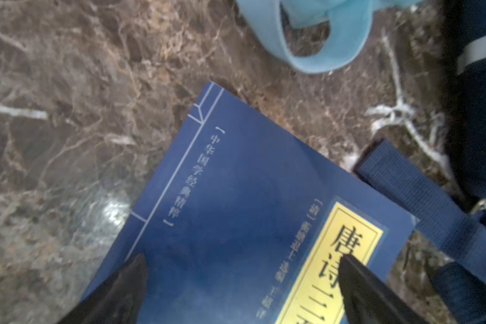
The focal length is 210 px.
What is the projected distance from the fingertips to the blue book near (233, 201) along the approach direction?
21 mm
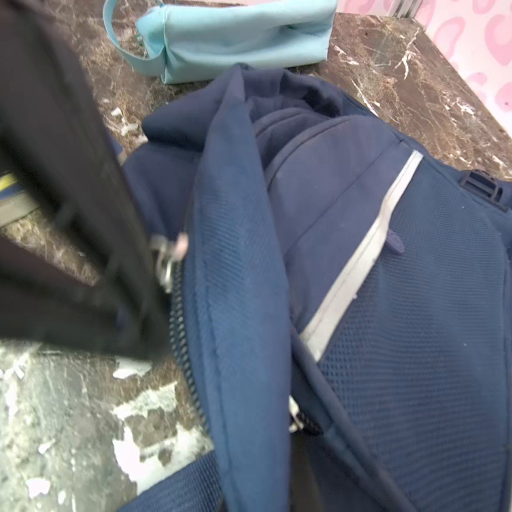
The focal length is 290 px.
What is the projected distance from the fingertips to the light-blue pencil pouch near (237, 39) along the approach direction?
279 mm
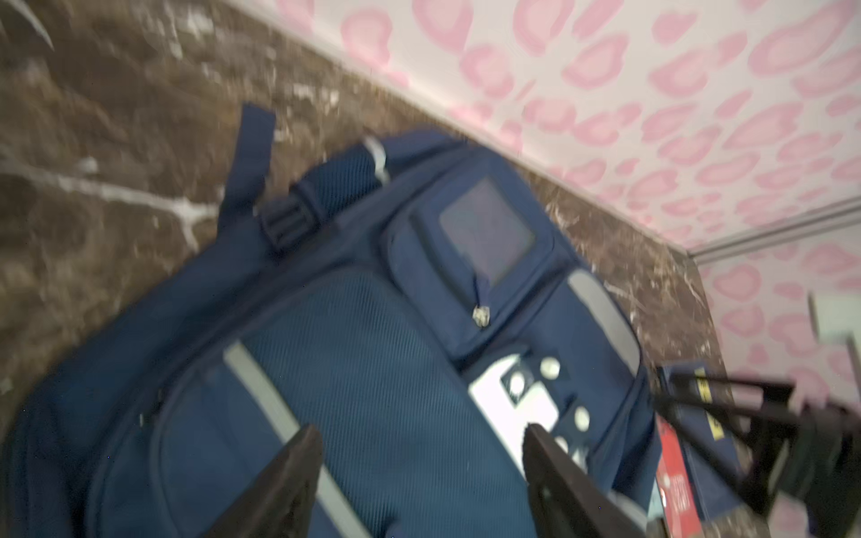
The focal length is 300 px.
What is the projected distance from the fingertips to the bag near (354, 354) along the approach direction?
80 mm
